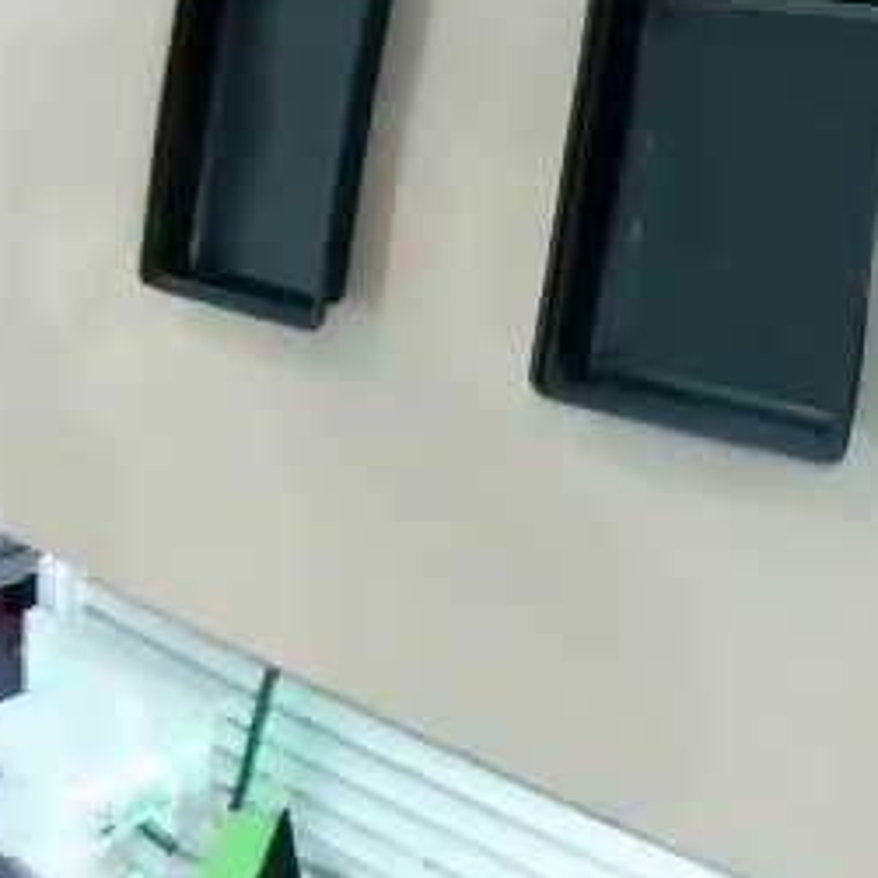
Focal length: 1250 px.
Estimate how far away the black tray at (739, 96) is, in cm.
50.4
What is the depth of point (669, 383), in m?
0.516
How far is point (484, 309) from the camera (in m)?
0.562
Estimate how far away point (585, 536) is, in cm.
55.2
